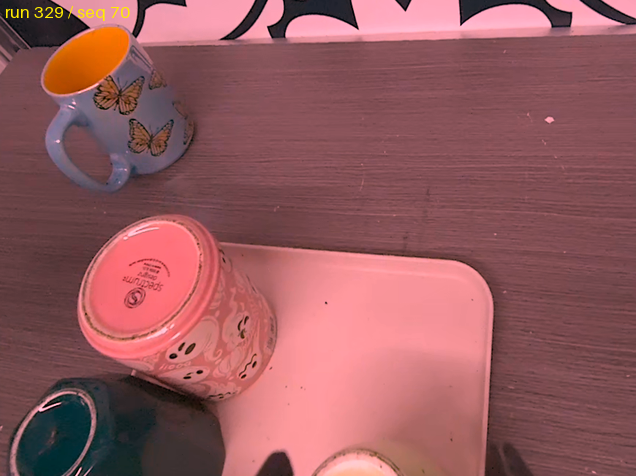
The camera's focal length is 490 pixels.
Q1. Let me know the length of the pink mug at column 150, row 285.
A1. About 13.5 centimeters

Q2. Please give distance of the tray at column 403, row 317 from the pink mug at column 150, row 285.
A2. About 17.5 centimeters

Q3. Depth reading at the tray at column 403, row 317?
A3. About 37.2 centimeters

